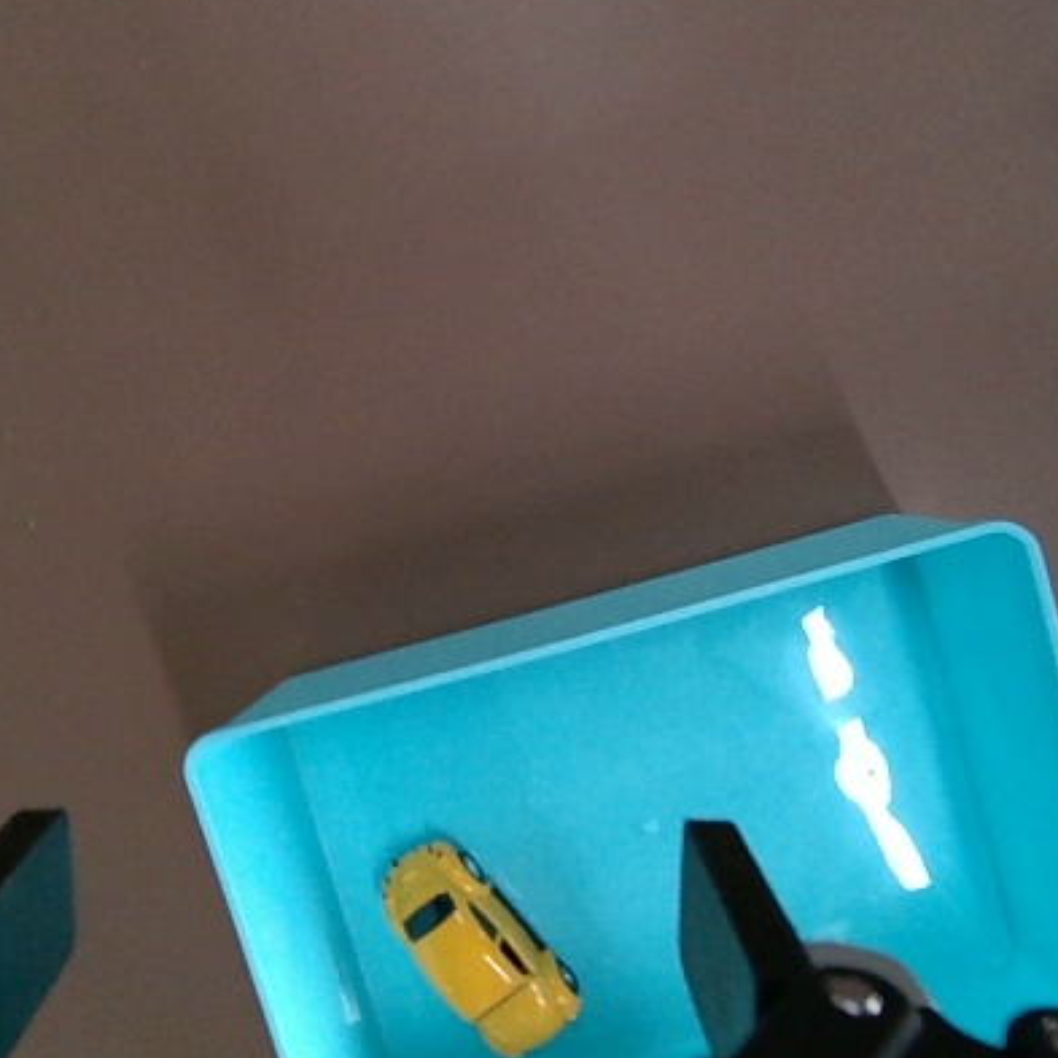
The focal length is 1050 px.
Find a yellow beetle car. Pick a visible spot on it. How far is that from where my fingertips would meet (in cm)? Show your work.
Where the fingertips would meet: at (384, 841), depth ≈ 16.4 cm
Yellow beetle car: at (475, 943), depth ≈ 45.6 cm
Ahead = object depth − fingertip depth = 45.6 − 16.4 = 29.2 cm
Right of the fingertips ≈ 2.0 cm
Down from the fingertips ≈ 15.2 cm
Straight-line distance = √(ahead² + right² + down²) = √(29.2² + 2.0² + 15.2²) = 33.0 cm
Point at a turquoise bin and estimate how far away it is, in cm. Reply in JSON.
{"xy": [852, 693], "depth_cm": 47.5}
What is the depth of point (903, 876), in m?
0.480
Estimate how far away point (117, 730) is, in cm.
49.5
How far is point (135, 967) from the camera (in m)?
0.505
